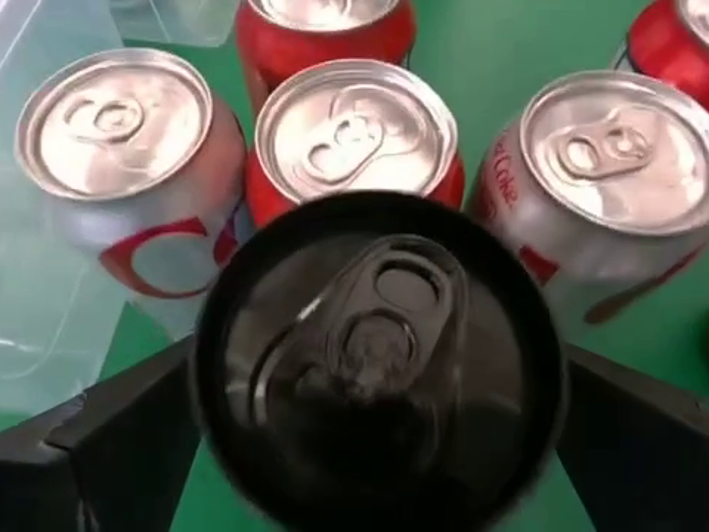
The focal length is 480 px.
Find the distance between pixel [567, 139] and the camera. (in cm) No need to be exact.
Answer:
~12 centimeters
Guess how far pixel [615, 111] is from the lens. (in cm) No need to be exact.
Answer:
~13 centimeters
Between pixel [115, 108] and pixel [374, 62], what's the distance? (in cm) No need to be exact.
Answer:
~7 centimeters
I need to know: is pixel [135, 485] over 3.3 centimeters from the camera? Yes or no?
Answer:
yes
